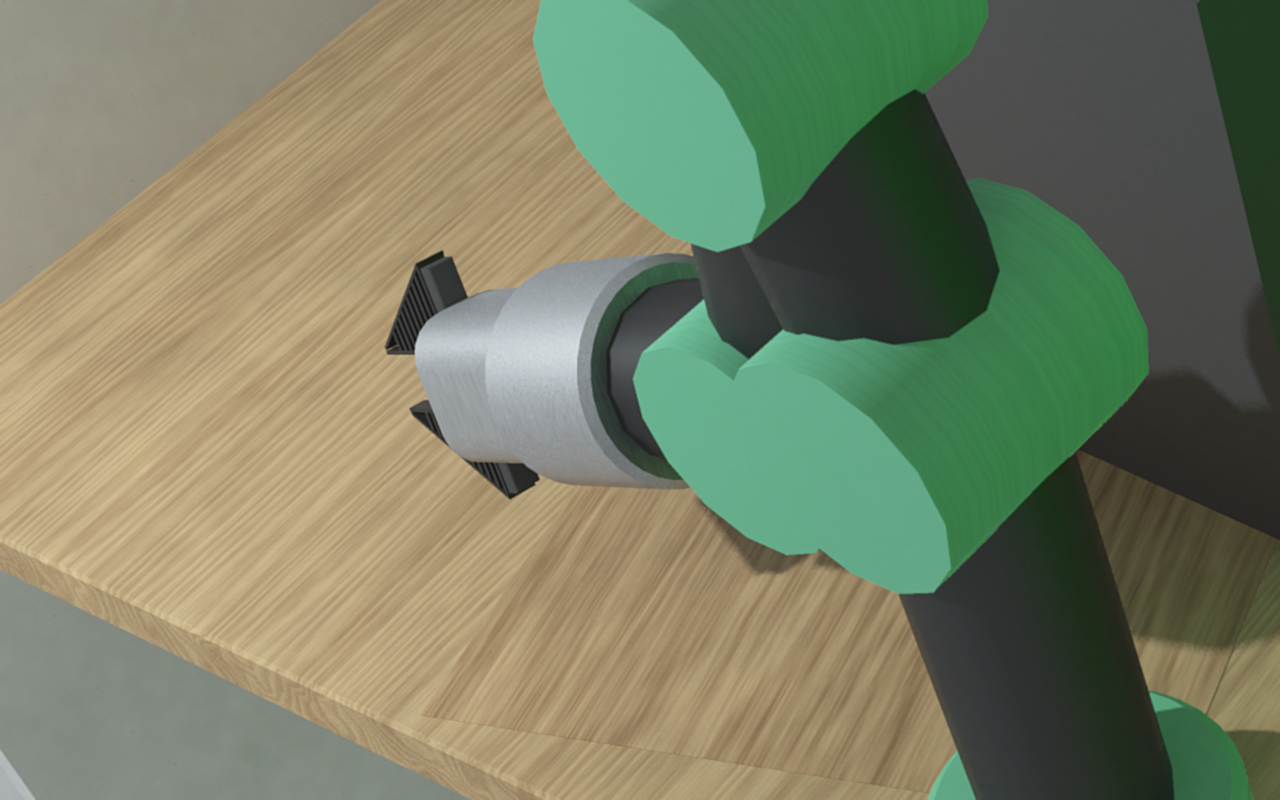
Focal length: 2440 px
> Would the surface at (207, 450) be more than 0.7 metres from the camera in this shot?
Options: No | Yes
Yes
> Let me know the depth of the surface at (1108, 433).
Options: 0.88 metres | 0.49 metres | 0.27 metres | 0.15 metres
0.88 metres
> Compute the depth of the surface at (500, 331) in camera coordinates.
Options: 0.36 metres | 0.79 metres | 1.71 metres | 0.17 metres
0.79 metres
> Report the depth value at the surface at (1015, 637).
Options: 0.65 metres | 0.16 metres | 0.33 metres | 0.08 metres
0.65 metres
